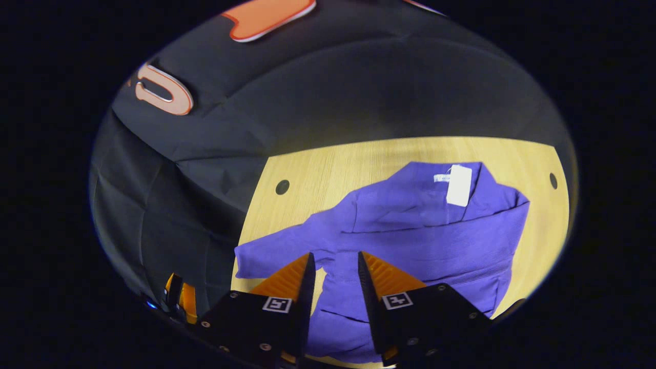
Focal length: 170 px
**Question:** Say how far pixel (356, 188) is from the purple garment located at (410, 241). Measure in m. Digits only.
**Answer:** 0.185

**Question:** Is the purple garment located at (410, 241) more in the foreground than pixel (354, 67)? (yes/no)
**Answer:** No

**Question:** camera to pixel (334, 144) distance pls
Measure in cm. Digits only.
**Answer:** 44.8

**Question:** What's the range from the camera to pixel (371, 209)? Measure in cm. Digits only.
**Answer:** 33.3

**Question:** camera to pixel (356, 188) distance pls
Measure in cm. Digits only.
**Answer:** 38.2

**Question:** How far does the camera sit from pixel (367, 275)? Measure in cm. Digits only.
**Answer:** 10.2

